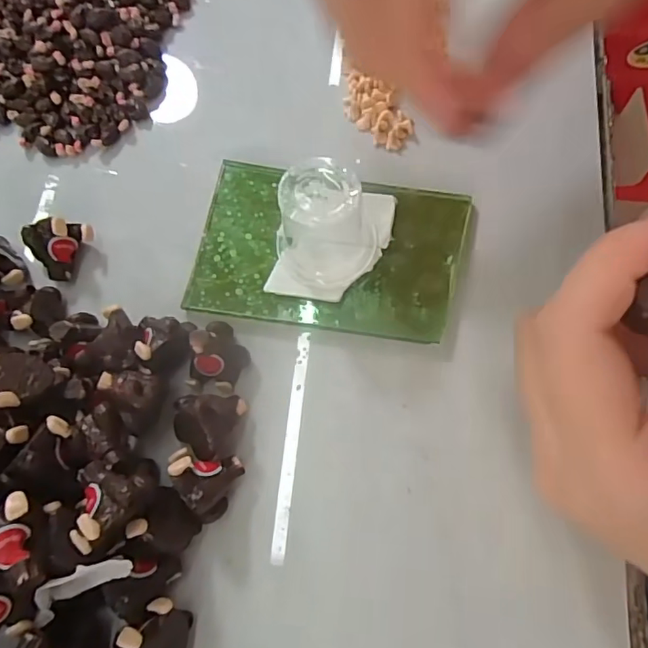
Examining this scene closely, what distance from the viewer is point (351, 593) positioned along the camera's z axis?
0.570ft

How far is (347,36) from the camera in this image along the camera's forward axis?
0.401 feet

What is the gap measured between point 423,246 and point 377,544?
111 mm

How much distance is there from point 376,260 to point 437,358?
0.04 metres

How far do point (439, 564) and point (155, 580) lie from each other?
0.09 metres

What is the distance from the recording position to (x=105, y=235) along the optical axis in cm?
22.1

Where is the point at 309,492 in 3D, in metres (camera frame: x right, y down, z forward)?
(-0.005, 0.059, 0.183)

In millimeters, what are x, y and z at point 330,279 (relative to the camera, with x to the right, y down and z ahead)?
(3, -17, 200)

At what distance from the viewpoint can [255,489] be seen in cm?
18.4

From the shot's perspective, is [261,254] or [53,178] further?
[53,178]

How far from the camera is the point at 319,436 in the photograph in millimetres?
191

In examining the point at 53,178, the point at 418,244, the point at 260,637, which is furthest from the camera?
the point at 53,178

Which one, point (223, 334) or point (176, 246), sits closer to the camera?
point (223, 334)

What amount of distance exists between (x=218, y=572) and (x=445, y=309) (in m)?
0.12

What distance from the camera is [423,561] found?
0.17 meters

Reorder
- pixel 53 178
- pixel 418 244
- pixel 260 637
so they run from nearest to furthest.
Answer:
1. pixel 260 637
2. pixel 418 244
3. pixel 53 178

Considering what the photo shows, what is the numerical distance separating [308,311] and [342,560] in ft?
0.29

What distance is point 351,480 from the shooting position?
18.5cm

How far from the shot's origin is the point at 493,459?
0.18 metres

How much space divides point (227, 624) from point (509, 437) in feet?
0.37

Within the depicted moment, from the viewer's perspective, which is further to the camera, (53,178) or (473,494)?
(53,178)

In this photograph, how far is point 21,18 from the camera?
0.25 metres

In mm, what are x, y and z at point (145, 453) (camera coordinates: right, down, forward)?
(-65, 47, 190)
